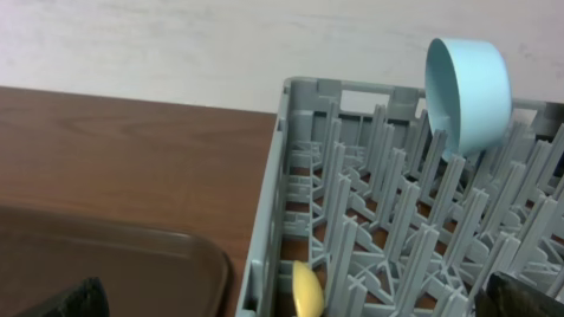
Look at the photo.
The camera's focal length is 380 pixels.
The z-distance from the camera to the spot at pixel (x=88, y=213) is 0.373 metres.
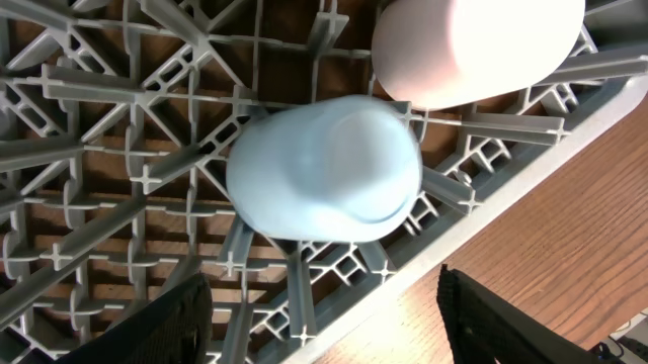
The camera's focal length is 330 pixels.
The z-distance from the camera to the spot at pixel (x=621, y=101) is 0.219 metres.
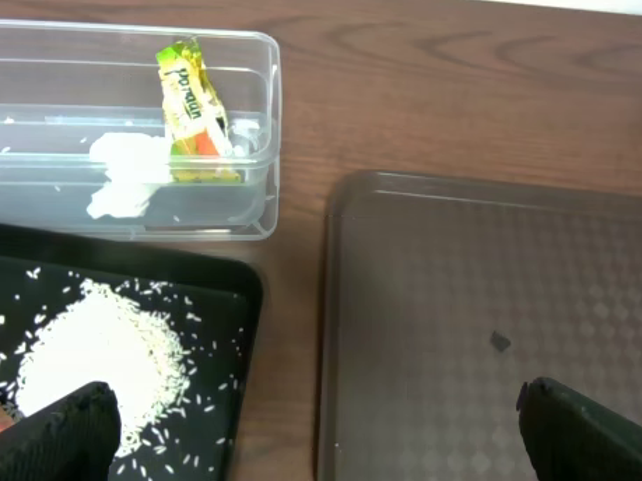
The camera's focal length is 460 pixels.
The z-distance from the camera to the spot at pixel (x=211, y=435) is 0.309 metres.
